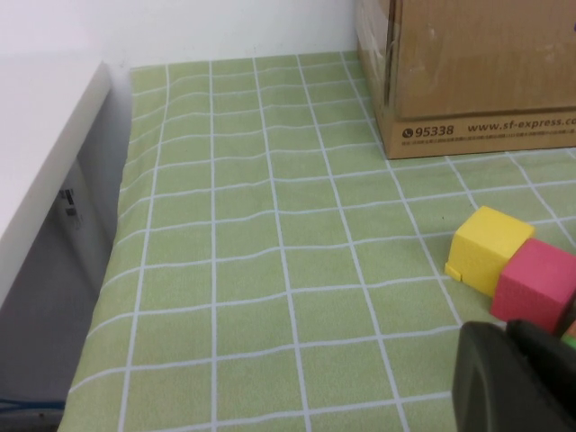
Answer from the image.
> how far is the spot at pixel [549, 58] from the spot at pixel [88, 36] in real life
about 445 mm
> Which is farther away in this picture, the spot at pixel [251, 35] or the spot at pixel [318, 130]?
the spot at pixel [251, 35]
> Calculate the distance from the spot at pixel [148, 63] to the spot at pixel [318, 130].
about 234 mm
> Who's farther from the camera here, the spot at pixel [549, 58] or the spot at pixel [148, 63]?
the spot at pixel [148, 63]
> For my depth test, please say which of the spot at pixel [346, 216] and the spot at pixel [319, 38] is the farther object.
the spot at pixel [319, 38]
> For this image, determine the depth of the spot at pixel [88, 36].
about 578 mm
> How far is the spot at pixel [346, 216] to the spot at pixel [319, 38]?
about 281 mm
